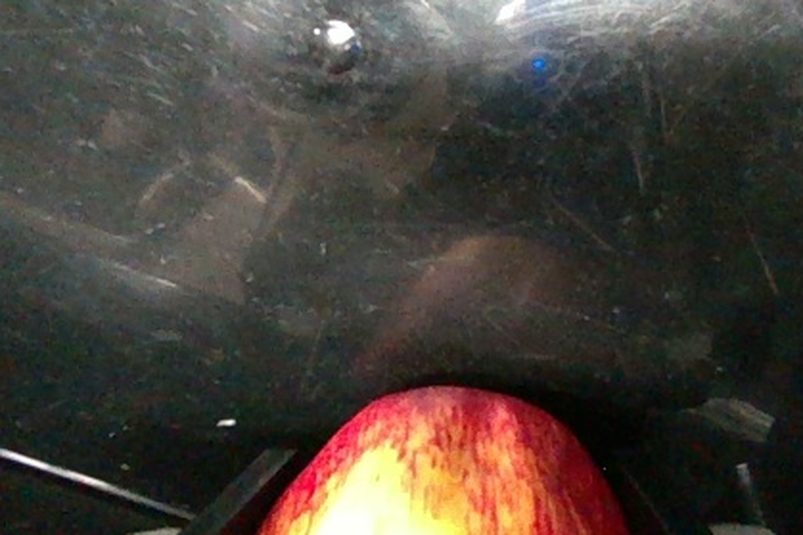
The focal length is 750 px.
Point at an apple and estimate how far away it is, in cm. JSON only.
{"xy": [455, 516], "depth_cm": 10.1}
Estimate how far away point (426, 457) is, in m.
0.111
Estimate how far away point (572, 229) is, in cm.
13.5
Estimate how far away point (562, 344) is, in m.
0.142
